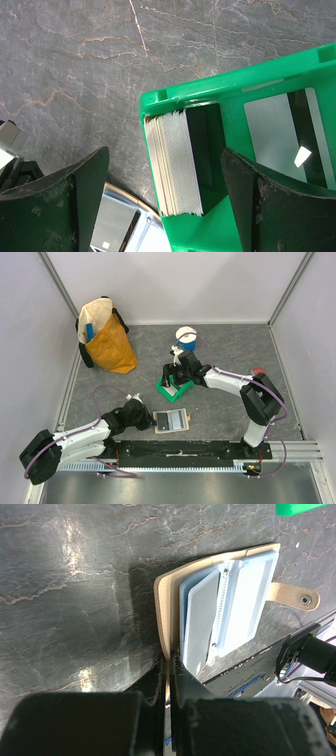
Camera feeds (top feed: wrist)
Q1. Give the lateral move that would center the gripper on the green bin near (220, 89). Round it.
A1. 3 cm to the right

Q2. Estimate the camera's range to the credit cards near (175, 163). Round it.
A2. approximately 17 cm

Q3. For the credit cards near (175, 163), what's the left/right correction for the gripper? Round it.
A3. 1 cm to the right

